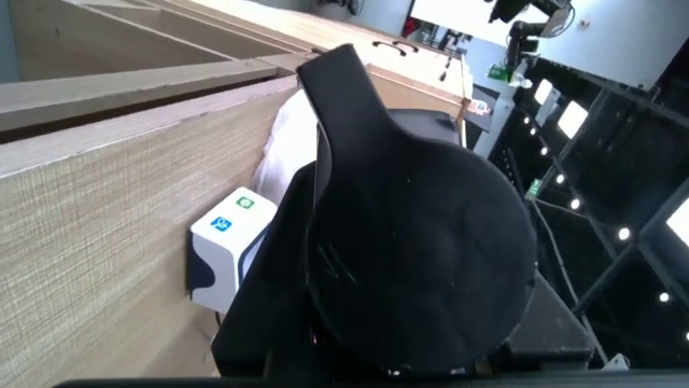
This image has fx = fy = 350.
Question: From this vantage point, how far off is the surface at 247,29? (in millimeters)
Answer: About 968 millimeters from the camera.

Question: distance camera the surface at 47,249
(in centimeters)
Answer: Depth: 21.4 centimeters.

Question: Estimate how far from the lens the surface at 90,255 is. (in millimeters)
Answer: I'd say 249 millimeters.

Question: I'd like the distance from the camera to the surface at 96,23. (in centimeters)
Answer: Somewhere near 69.5 centimeters.

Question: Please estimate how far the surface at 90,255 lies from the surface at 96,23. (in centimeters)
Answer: approx 66.6 centimeters

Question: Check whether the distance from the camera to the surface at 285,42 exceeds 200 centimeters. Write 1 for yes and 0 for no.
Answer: 0

